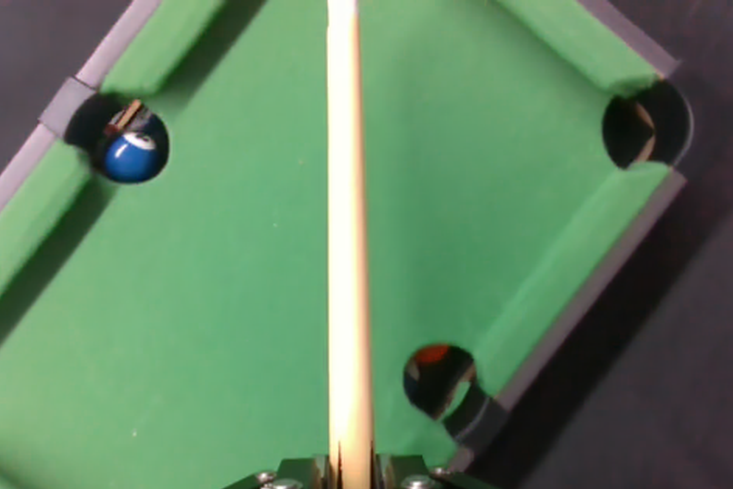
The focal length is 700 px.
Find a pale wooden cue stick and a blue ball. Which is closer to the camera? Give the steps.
Pale wooden cue stick: at (351, 405), depth ≈ 17.6 cm
Blue ball: at (131, 156), depth ≈ 30.8 cm
Depths: 17.6 < 30.8
Closer to the camera: pale wooden cue stick
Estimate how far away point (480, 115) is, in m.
0.316
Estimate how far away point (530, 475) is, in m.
0.382
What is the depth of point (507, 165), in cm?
31.8
